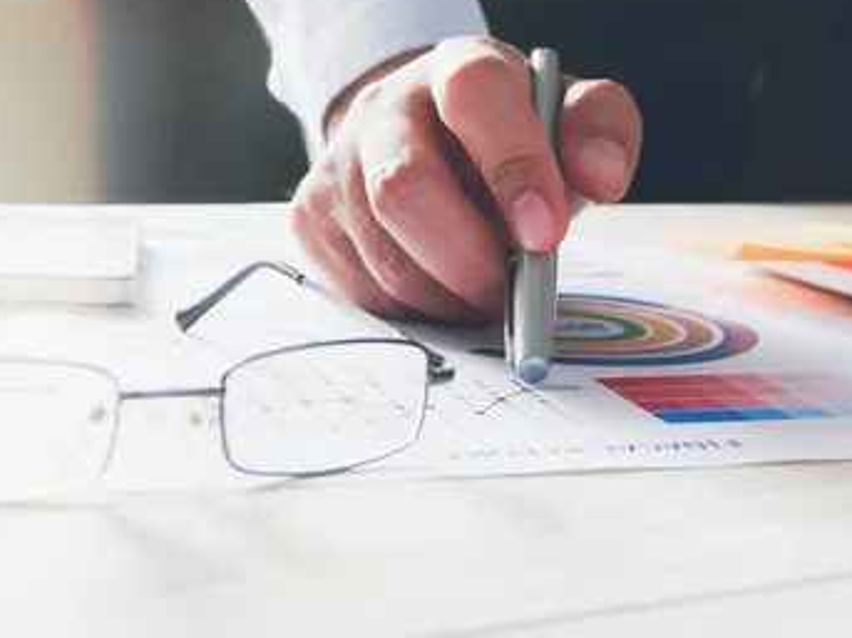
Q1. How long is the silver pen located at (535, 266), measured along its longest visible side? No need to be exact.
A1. ~5 inches

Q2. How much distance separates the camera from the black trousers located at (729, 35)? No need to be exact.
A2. ~67 inches

